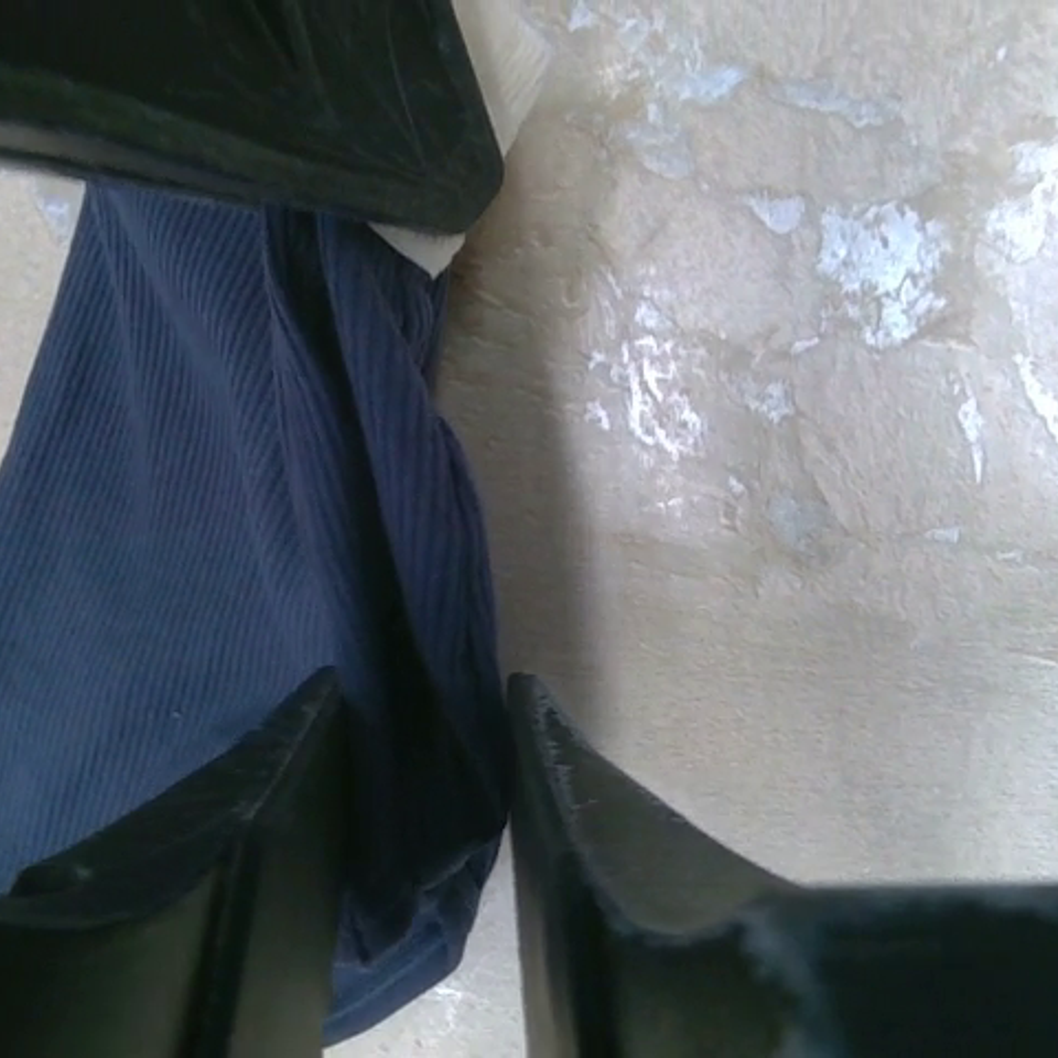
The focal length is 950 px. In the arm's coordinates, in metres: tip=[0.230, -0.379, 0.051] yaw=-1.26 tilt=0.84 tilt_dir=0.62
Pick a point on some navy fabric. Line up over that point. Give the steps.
Navy fabric: at (228, 538)
Spot straight below the gripper: (430, 690)
Error right in the image ≈ -0.054 m
Error up in the image ≈ 0.022 m
Image right, in the arm's axes = (cos(yaw), sin(yaw)) = (cos(-1.26), sin(-1.26)) = (0.306, -0.952)
Image up, in the arm's axes = (-sin(yaw), cos(yaw)) = (0.952, 0.306)
Move = error right × image right + error up × image up = -0.054 × (0.306, -0.952) + 0.022 × (0.952, 0.306) = (0.004, 0.058) m
Goal = tip + move = (0.230, -0.379) + (0.004, 0.058) = (0.234, -0.321) m
Distance to move = √(0.004² + 0.058²) = 0.058 m
Lined up before moving (within 0.02 m)? 0.058 ≥ 0.02, so no
